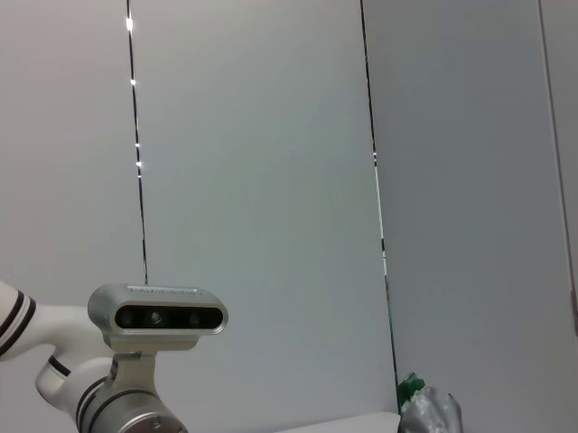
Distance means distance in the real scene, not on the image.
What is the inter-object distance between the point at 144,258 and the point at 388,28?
0.544 m

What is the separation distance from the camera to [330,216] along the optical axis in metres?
0.943

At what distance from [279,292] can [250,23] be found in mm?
459

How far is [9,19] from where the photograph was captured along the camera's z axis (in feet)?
2.646

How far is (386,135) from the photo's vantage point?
3.074ft

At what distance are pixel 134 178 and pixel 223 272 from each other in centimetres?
20.2

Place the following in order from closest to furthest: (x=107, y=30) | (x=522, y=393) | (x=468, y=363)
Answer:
(x=522, y=393) < (x=468, y=363) < (x=107, y=30)

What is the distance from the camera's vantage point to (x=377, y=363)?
0.942m

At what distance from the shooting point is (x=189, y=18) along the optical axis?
90.1cm

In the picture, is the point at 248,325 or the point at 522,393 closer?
the point at 522,393

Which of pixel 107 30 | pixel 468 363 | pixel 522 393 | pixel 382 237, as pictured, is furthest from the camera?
pixel 382 237

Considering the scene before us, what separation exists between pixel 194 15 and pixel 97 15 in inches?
5.96

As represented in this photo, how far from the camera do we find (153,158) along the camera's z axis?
857 mm

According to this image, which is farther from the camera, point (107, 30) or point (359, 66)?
point (359, 66)

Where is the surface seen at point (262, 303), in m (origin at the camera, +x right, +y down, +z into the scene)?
(-0.053, 0.139, 0.888)

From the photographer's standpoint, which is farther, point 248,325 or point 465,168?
point 248,325

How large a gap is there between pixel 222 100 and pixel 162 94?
9.7 cm

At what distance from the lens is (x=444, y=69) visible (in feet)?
2.532

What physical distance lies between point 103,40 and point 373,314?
0.625 meters

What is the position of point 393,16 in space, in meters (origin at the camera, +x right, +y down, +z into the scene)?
(0.160, -0.328, 0.897)

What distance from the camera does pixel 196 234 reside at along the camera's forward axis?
34.05 inches

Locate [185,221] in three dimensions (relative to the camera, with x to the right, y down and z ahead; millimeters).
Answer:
(-173, 5, 862)

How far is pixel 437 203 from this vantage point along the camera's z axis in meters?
0.804
